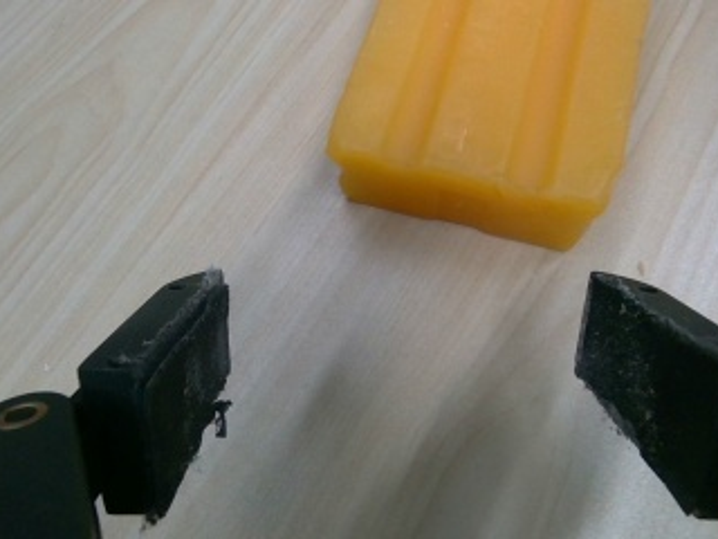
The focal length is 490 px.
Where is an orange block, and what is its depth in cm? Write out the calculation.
Position in the image: (481, 124)
Edges: (348, 82), (627, 129)
Size in pixels = √((627 − 348)² + (129 − 82)²) = 283 px
True size ≈ 6.9 cm
Depth = focal length × true size ÷ size in pixels = 490 × 6.9 ÷ 283 = 11.9 cm
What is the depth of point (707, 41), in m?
0.15
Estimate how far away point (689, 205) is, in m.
0.14
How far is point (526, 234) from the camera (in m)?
0.13
